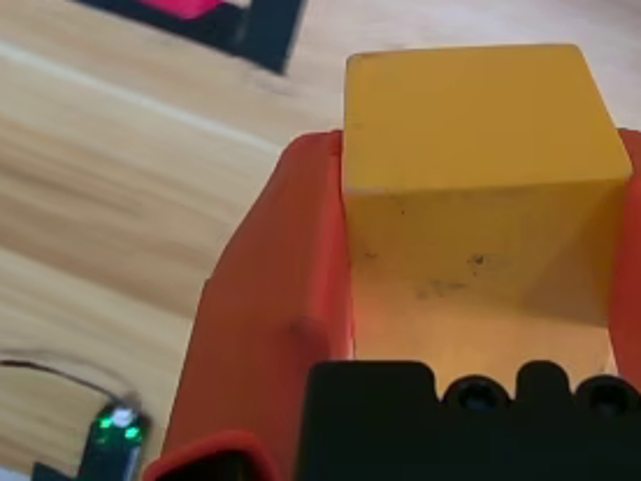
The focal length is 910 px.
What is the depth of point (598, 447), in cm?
7.5
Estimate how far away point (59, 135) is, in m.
0.358
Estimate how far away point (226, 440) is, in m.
0.089
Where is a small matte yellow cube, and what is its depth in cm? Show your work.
Pixel: (481, 163)
Endpoints: (347, 221), (619, 211)
Apparent span = sqrt((619 - 347)^2 + (221 - 211)^2) = 272 px
Physical span ≈ 3.8 cm
Distance from the camera = focal length * physical span / apparent span = 910 * 3.8 / 272 = 12.7 cm
